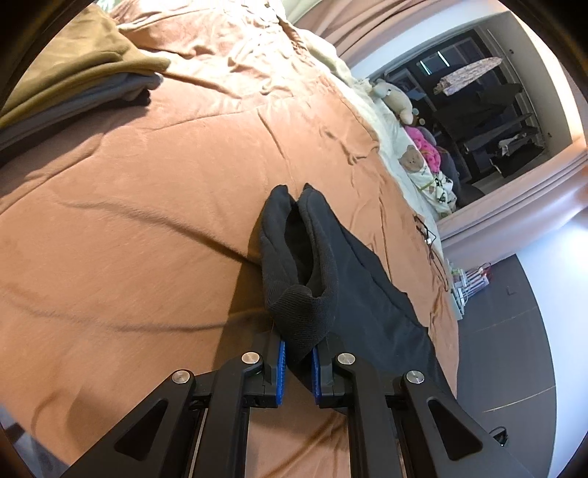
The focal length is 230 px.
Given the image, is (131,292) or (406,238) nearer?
(131,292)

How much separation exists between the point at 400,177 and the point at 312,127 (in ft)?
2.813

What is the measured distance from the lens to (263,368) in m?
0.076

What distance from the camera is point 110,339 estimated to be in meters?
0.107

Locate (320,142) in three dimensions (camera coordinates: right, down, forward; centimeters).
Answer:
(6.0, -26.5, 48.2)

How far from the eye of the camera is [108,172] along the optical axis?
0.467 feet

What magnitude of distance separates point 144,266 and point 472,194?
2336 millimetres

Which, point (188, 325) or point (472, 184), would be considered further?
point (472, 184)

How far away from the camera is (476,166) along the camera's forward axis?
5.653 ft

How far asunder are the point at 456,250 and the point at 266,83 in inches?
71.21

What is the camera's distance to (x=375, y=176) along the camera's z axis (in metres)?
0.666

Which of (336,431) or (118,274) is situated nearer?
(118,274)

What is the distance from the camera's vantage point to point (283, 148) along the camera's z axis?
14.69 inches

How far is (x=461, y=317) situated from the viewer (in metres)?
1.446

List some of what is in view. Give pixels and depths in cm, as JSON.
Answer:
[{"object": "cream bedding", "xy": [412, 162], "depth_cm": 134.8}, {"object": "brown blanket", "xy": [147, 221], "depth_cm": 16.1}]

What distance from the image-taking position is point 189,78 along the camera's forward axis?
0.854 ft

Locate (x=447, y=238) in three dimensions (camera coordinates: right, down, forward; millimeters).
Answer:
(1200, -131, 1483)

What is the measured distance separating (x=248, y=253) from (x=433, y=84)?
2339mm
